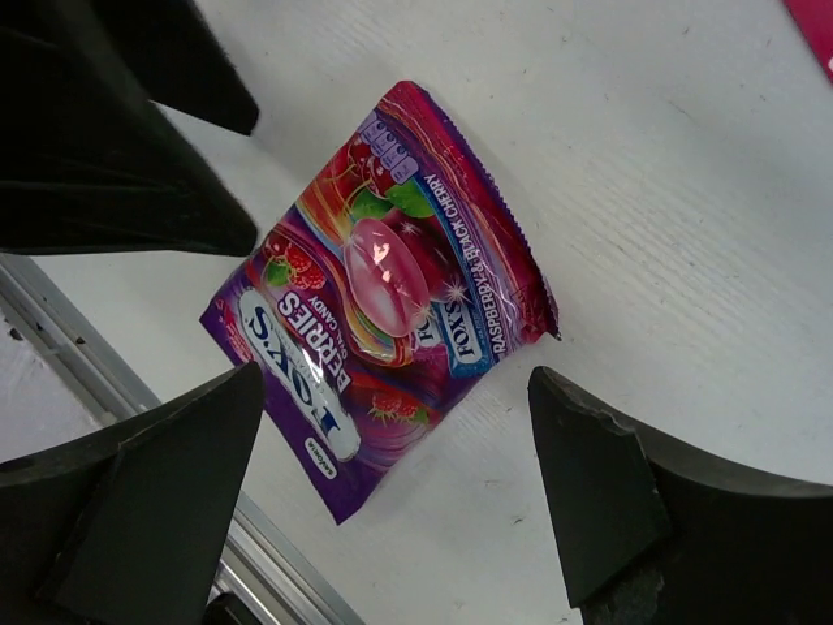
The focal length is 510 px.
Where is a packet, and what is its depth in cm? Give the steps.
Location: (395, 285)
Opposite edges: (292, 207), (461, 396)
Size in the image = sqrt((461 - 292)**2 + (396 - 207)**2) = 254 px
True size ~ 11.6 cm
Depth = focal length * true size / size in the image = 510 * 11.6 / 254 = 23.3 cm
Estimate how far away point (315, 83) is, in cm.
25.8
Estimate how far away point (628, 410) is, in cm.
22.5
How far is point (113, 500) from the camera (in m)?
0.08
